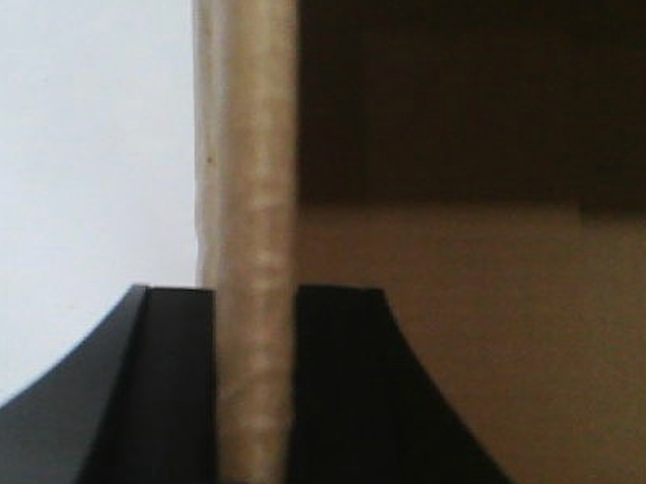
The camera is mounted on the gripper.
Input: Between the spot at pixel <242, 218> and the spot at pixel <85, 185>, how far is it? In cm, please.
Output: Roughly 25.9 centimeters.
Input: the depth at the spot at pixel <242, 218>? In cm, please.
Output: Roughly 8.7 centimeters.
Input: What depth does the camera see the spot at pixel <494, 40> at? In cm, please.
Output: Roughly 33.6 centimeters.
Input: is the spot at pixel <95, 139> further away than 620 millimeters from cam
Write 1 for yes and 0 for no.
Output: 0
